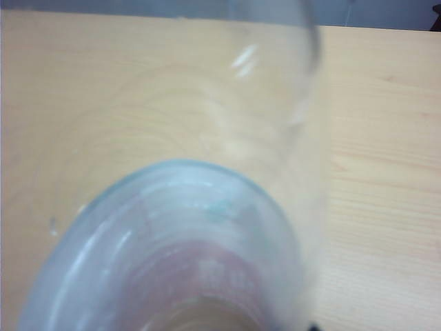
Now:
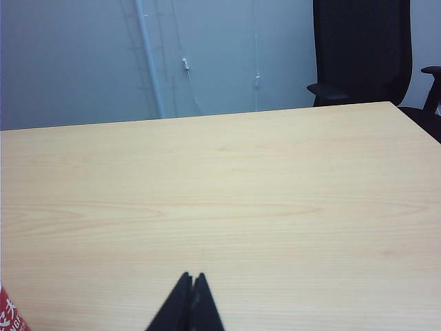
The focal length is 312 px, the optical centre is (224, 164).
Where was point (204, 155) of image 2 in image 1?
[364, 85]
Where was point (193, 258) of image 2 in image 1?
[424, 257]
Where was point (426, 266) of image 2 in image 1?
out of view
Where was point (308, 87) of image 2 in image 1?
[434, 7]
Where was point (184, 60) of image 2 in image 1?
out of view
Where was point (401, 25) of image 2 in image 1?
out of view
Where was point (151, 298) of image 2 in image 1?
[381, 316]
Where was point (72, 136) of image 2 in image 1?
[168, 34]
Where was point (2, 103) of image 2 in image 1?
out of view
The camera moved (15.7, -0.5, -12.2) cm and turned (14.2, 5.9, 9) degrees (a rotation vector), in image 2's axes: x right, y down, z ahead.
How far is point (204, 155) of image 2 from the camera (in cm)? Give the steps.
In image 1: (364, 85)
Lens distortion: small
Without the rotation = (364, 85) rotated by (-14.2, -5.9, -9) degrees = (316, 148)
Parallax in x = 316 − 204 = 112 px
Pixels from centre = 316 − 224 = 92 px
Depth = (focal length × move right − pixels from centre × move ahead) ÷ parallax = (312 × 15.7 − 92 × (-12.2)) ÷ 112 = (4898.4 − (-1122.4)) ÷ 112 = 6020.8 ÷ 112 = 53.8 cm
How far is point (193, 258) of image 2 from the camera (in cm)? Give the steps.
In image 1: (424, 257)
Lens distortion: small
Without the rotation = (424, 257) rotated by (-14.2, -5.9, -9) degrees = (416, 307)
Parallax in x = 416 − 193 = 223 px
Pixels from centre = 416 − 224 = 192 px
Depth = (focal length × move right − pixels from centre × move ahead) ÷ parallax = (312 × 15.7 − 192 × (-12.2)) ÷ 223 = (4898.4 − (-2342.4)) ÷ 223 = 7240.8 ÷ 223 = 32.5 cm
